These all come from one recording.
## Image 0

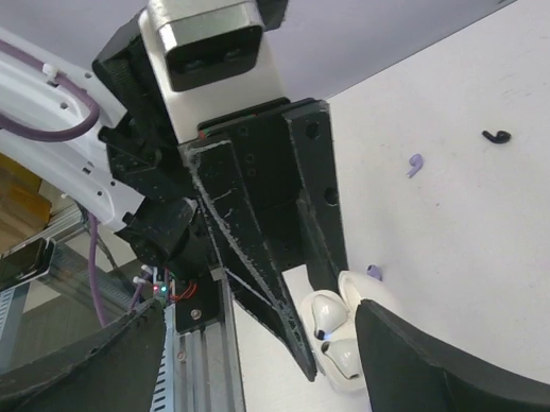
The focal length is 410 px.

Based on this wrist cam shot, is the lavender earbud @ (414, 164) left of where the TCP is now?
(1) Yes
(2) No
2
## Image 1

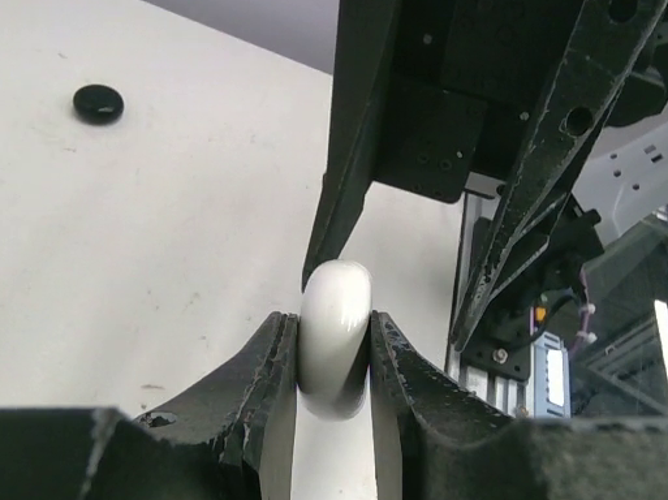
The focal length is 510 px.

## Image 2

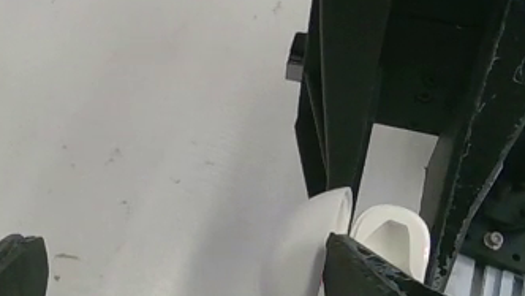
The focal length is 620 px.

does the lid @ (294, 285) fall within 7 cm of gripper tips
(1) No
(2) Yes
2
